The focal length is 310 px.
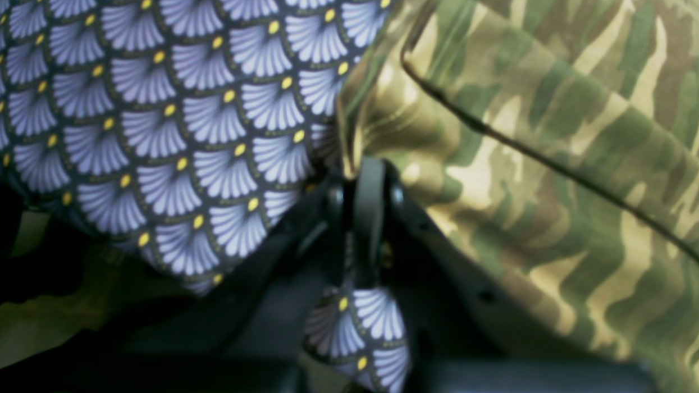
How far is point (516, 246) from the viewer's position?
0.137 metres

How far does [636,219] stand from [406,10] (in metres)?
0.146

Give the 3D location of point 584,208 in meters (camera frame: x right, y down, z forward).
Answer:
(0.109, 0.005, 0.138)

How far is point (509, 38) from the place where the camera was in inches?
5.46

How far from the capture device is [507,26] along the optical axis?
13.9 cm

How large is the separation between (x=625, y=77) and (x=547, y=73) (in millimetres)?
44

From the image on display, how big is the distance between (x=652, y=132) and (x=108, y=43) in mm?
263

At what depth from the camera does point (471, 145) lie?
0.140 meters

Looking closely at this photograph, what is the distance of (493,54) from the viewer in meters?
0.139

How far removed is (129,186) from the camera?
14.7 cm

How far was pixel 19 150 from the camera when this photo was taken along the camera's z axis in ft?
0.492

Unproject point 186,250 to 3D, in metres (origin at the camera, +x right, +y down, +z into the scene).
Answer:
(-0.077, 0.026, 0.145)

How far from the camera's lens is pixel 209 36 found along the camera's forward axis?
151 mm

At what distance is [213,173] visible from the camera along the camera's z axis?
0.148m

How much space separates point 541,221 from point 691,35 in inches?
4.89

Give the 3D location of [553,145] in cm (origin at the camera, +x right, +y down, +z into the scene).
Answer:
(9.5, -2.4, 14.0)

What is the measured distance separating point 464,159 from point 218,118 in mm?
118

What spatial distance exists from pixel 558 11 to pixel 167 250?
21.9 cm
